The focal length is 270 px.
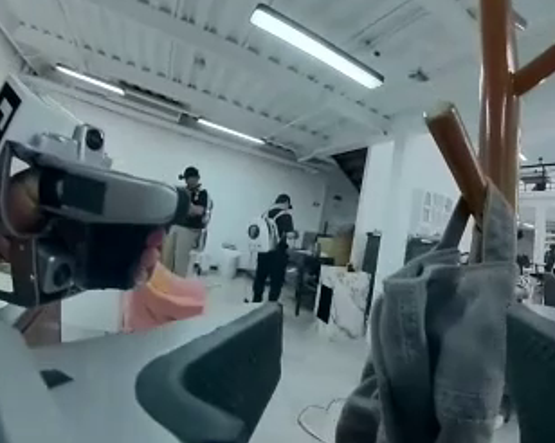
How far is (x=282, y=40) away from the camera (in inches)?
93.48

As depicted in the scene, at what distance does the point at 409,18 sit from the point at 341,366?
3.293m

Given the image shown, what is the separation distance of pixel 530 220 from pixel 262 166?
6.603 metres

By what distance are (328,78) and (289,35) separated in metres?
1.256

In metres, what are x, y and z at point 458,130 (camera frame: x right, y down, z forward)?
(0.082, -0.042, 0.102)

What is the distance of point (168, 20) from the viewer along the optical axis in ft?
8.014

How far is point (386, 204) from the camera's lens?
3.193 meters

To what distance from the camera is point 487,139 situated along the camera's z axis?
143mm

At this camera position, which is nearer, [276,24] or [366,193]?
[276,24]

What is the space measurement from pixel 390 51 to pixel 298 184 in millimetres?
3403

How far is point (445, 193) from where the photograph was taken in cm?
379.5

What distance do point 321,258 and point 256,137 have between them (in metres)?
2.437

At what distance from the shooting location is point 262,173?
550.7cm

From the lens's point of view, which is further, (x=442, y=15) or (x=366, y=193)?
(x=366, y=193)

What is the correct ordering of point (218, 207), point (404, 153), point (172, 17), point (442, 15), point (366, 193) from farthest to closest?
point (218, 207) > point (366, 193) > point (404, 153) > point (172, 17) > point (442, 15)

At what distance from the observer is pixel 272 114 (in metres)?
4.416

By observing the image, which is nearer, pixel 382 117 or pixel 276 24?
pixel 276 24

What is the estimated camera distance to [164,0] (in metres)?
2.198

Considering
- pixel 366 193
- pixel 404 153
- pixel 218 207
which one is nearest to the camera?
pixel 404 153

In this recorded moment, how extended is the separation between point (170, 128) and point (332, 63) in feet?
13.132

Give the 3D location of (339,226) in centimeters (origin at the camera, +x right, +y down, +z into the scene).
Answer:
(108.4, 9.6, 486.2)

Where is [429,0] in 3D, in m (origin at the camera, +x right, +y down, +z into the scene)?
(0.817, -1.361, 1.139)

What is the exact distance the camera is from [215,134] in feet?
17.173
